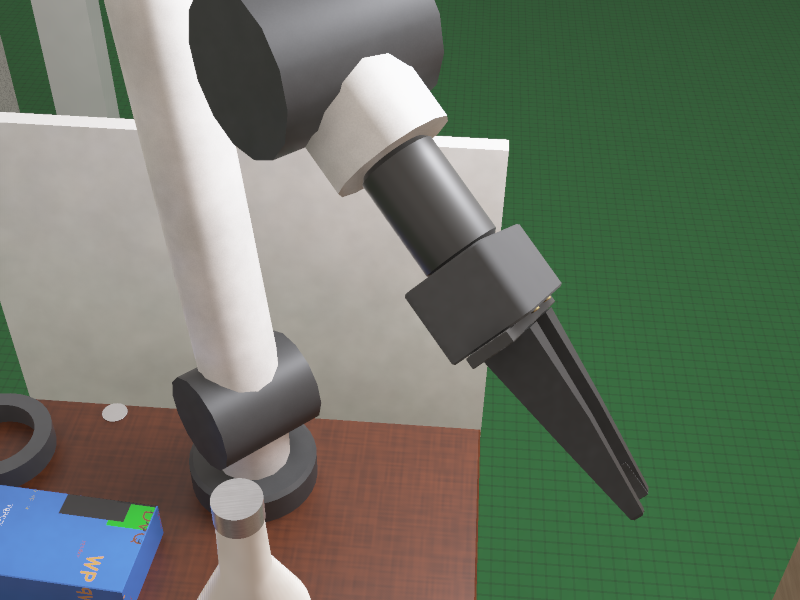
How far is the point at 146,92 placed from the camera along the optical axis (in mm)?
723

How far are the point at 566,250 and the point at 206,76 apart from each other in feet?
6.823

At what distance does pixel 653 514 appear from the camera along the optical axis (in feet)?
6.331

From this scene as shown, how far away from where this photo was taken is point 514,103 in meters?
3.100

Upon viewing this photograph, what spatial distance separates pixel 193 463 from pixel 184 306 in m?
0.181

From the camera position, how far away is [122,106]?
3048mm

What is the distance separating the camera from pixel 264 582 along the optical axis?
61.2cm

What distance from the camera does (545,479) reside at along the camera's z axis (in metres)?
1.990

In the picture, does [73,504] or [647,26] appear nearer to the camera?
[73,504]

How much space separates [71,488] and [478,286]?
62.6 centimetres

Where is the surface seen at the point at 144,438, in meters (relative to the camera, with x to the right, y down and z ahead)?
(-0.252, 0.137, 1.010)

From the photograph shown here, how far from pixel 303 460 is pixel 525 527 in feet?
3.428

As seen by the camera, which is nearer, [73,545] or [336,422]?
[73,545]

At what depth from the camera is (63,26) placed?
2.459m

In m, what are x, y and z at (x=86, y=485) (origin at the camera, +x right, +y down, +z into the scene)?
(-0.295, 0.175, 0.964)

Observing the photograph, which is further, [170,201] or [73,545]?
[73,545]

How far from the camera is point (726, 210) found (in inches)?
105.92
